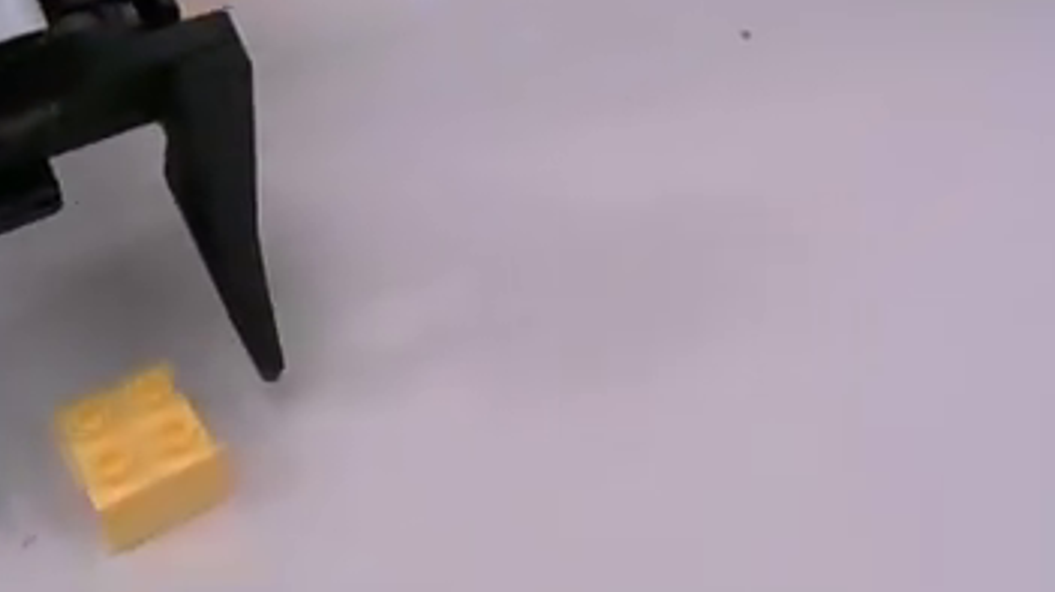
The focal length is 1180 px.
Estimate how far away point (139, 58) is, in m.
0.271
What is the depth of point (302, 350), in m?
0.326
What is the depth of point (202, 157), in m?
0.280
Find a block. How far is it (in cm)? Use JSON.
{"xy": [136, 443], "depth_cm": 28.5}
